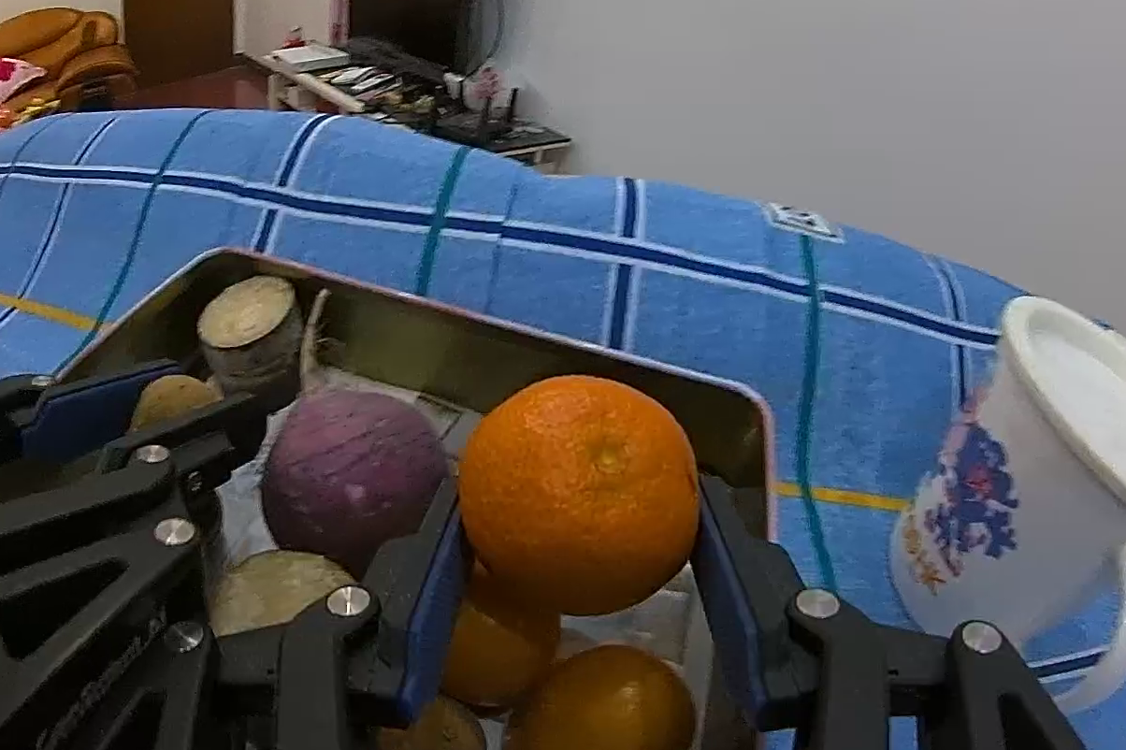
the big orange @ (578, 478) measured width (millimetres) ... 44
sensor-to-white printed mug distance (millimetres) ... 117
